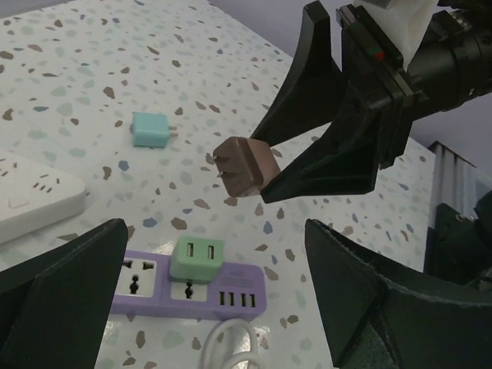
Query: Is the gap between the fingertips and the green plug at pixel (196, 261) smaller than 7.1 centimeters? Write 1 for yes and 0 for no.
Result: 0
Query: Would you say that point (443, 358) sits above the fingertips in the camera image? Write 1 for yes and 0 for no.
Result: 0
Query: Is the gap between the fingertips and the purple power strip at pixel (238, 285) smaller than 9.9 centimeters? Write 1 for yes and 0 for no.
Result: 0
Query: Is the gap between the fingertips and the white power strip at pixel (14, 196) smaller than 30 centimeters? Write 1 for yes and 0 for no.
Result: 1
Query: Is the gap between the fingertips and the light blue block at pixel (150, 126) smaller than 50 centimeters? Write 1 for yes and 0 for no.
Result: 1
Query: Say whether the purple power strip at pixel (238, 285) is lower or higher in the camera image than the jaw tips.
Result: lower
